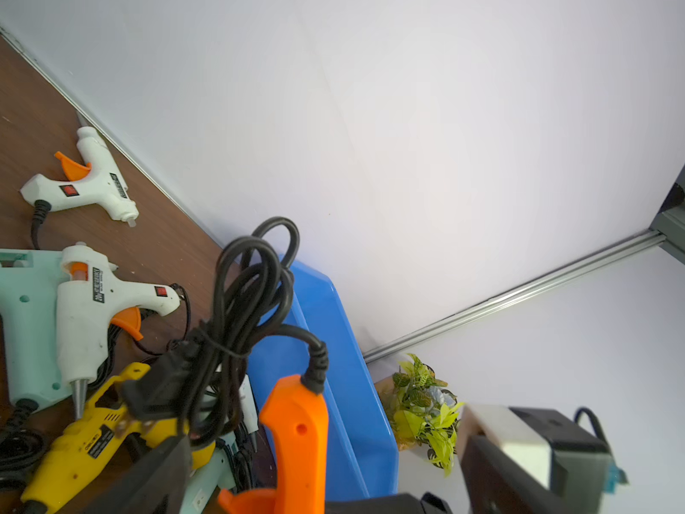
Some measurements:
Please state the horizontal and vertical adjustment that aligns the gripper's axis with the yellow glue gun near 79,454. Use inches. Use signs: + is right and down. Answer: (-6.4, 3.8)
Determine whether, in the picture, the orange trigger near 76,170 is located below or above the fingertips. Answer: Above.
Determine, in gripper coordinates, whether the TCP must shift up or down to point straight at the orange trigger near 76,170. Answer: up
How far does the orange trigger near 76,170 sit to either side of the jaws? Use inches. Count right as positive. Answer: -10.3
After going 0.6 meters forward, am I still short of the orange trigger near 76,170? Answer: No.
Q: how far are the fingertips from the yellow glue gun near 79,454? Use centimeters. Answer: 19.8
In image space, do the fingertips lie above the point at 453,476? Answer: Yes.
